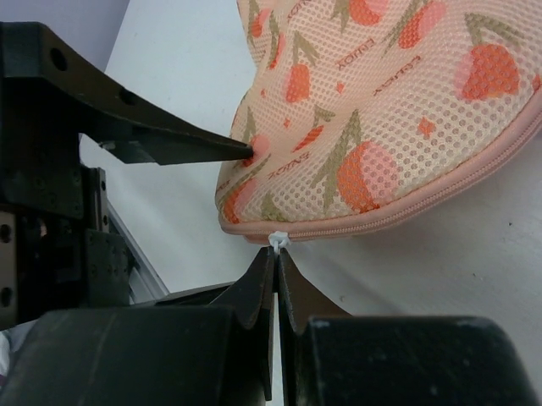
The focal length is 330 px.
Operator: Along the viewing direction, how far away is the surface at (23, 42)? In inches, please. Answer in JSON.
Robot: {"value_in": 4.2}
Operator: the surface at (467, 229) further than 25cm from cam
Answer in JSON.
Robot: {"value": false}
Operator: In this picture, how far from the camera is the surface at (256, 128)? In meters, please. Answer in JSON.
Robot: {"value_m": 0.205}
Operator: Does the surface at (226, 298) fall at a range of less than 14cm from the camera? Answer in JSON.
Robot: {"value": true}
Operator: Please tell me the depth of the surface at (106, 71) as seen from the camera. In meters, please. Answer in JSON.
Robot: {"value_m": 0.576}
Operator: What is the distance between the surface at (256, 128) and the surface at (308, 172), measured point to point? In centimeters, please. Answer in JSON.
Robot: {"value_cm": 7.5}
